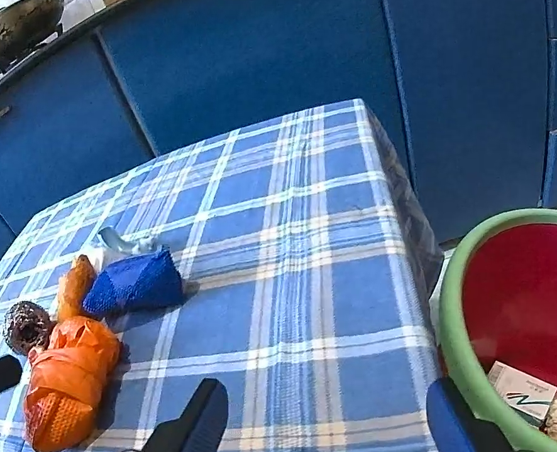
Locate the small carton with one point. <522, 394>
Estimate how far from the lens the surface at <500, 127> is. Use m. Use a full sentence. The surface at <500, 127> has a depth from the camera of 0.731 m.
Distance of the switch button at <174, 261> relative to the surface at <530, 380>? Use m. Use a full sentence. No switch button in view, so I can't say.
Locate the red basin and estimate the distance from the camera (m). <456, 290>, 0.236 m
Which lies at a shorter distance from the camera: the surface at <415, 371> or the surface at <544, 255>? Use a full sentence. Checking the surface at <415, 371> against the surface at <544, 255>, the one with less depth is the surface at <415, 371>.
